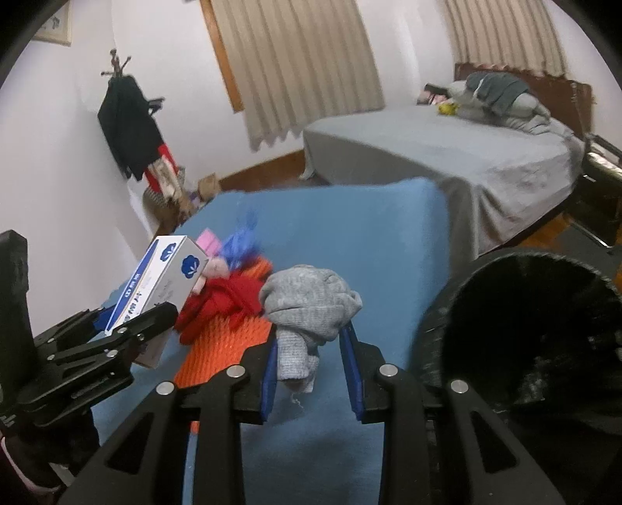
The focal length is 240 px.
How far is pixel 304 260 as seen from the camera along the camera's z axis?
33.4 cm

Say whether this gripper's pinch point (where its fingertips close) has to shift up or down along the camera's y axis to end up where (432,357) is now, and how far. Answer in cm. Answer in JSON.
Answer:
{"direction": "down", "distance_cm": 3.7}

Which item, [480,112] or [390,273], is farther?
[480,112]

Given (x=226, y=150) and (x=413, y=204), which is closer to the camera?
(x=413, y=204)

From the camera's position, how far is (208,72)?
5.335ft

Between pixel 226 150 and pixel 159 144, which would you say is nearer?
pixel 159 144

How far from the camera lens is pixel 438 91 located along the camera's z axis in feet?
6.950

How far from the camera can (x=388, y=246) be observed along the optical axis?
312 millimetres

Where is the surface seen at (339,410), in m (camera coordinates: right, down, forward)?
(0.023, 0.121, 0.171)

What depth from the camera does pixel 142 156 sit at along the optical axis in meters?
1.176

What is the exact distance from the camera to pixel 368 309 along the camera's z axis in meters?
0.244

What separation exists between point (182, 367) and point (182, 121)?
2.541 meters

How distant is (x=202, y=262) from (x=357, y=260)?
0.198 metres

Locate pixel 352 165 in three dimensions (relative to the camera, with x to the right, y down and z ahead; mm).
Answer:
(236, -568, 1271)

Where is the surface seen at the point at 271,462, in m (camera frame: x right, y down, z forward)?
(-0.032, 0.162, 0.144)

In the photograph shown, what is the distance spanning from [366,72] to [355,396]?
2.987 m

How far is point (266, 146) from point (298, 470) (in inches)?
103.79

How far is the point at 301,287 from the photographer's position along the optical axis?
0.366 ft

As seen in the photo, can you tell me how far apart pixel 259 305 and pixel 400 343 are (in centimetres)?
15.8

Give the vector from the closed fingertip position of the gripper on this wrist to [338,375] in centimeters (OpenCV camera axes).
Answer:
(2.3, 6.2, 6.7)

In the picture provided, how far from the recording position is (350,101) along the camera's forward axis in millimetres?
2186

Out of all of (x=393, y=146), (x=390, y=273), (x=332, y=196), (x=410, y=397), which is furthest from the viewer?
(x=393, y=146)

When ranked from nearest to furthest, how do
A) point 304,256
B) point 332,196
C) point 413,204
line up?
point 304,256
point 413,204
point 332,196

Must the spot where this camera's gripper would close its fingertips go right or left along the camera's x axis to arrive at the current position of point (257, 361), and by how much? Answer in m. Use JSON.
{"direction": "left", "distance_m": 0.022}

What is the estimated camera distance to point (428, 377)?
0.150 m

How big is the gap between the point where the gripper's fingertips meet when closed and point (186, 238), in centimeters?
11.1

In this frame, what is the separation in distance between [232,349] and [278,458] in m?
0.119
